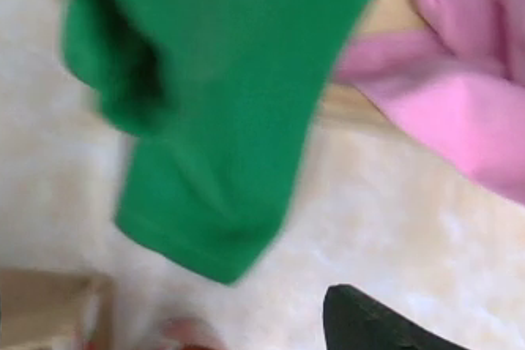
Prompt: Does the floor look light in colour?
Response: Yes, the floor is a pale, cream-like colour.

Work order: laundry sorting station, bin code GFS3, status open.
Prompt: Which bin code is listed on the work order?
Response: The bin code listed is GFS3.

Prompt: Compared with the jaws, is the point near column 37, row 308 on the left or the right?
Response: left

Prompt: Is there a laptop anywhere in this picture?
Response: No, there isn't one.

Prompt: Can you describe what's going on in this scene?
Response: A green piece of fabric hangs in the upper part of the view, with pink fabric to its right, above a pale mottled floor. A brown box-like object sits in the lower left corner, and a dark shape pokes in from the bottom edge. The picture is somewhat blurry.

